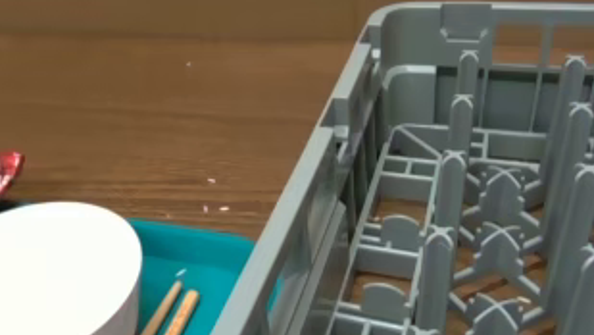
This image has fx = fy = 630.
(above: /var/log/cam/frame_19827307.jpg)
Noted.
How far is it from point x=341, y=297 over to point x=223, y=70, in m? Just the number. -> 0.334
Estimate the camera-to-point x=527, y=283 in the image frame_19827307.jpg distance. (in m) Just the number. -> 0.323
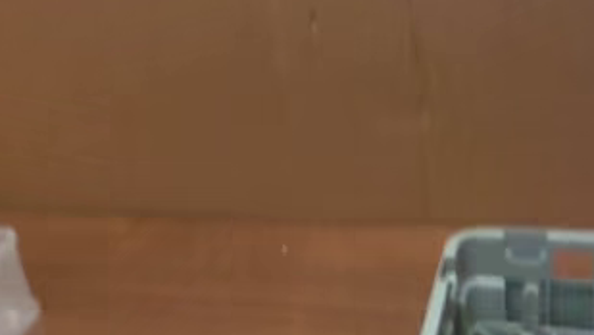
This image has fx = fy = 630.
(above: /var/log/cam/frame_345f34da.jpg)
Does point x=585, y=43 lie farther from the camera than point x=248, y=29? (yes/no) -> No
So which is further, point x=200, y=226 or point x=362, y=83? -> point x=200, y=226
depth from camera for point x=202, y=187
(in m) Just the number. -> 0.809
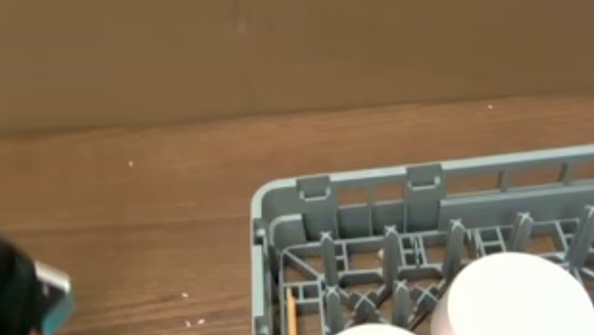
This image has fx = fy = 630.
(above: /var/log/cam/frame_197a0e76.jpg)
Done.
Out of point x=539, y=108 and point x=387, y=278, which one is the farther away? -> point x=539, y=108
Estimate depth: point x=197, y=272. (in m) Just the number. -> 0.628
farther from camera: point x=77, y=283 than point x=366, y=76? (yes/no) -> No
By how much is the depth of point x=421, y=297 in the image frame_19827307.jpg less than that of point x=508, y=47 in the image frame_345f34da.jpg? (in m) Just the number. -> 0.365
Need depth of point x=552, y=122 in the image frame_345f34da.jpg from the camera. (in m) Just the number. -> 0.633
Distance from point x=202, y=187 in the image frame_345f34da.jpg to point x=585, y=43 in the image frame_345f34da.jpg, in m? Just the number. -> 0.458
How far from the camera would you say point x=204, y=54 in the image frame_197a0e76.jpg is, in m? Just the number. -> 0.713
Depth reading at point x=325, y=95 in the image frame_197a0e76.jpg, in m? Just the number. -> 0.754
